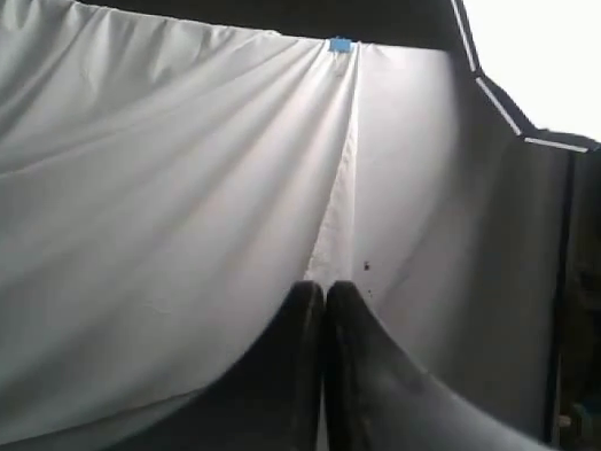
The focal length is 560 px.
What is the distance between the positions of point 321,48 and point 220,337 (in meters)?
0.739

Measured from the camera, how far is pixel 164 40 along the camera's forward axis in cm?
136.6

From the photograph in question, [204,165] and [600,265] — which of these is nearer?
[204,165]

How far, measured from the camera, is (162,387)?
4.552ft

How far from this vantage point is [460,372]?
1374mm

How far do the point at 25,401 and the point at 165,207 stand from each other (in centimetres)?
56.2

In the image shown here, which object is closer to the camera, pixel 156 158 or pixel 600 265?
pixel 156 158

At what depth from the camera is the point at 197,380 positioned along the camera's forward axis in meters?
1.384

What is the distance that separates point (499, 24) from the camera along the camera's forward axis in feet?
3.847

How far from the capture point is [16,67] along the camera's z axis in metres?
1.351

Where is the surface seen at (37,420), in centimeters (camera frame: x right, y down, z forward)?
(-62.1, 45.8, 139.7)

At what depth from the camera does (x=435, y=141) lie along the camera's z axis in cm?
134.7

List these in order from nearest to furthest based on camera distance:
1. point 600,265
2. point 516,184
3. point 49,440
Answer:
point 516,184 < point 49,440 < point 600,265

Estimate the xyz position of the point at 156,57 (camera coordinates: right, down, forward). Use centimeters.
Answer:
(-34.9, -40.6, 136.5)

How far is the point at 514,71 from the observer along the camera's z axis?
1.154m

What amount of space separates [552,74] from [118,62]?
38.32 inches

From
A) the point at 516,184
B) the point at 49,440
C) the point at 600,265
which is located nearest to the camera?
the point at 516,184

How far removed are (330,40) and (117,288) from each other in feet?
2.581

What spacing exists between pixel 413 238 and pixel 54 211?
85.7cm

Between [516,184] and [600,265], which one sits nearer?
[516,184]

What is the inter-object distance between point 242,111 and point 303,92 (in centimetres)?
15.5

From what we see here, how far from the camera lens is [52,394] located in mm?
1395

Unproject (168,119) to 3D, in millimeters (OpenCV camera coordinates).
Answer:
(-319, -255, 1362)
